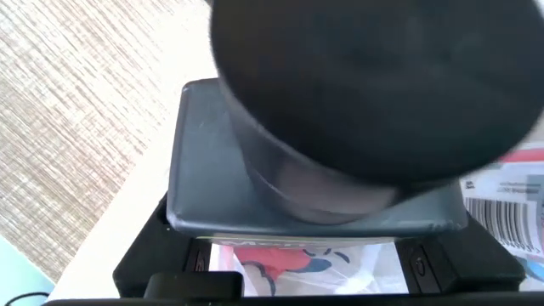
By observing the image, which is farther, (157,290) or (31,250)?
(31,250)

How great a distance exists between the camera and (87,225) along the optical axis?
14.2 cm

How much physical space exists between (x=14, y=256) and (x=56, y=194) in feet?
0.113

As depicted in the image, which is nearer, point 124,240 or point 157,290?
point 157,290

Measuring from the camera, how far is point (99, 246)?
14.2 centimetres

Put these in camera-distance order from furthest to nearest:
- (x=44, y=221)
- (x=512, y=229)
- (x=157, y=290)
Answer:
(x=44, y=221), (x=512, y=229), (x=157, y=290)

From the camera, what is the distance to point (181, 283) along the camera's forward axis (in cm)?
6.6

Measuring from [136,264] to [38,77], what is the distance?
13.1cm

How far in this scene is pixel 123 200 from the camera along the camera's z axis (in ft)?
0.480

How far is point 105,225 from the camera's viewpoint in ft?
0.471

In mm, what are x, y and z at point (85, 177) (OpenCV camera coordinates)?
(-97, 13, 144)

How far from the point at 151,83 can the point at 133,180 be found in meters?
0.054

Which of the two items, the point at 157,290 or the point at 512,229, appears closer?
the point at 157,290

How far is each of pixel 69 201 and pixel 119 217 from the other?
0.026 meters

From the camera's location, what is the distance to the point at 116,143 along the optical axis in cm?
14.8

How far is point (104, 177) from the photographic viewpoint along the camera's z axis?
0.145m

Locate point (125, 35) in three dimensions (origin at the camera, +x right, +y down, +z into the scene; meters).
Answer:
(-0.082, -0.065, 0.153)

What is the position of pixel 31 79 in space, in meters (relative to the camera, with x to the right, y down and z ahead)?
(-0.126, -0.038, 0.143)

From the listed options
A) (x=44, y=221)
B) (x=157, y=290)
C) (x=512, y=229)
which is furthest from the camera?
(x=44, y=221)

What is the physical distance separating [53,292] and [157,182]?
0.072m

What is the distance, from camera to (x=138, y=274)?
7.1 centimetres

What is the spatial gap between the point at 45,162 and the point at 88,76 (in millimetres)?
50

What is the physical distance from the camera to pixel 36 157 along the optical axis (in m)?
0.141
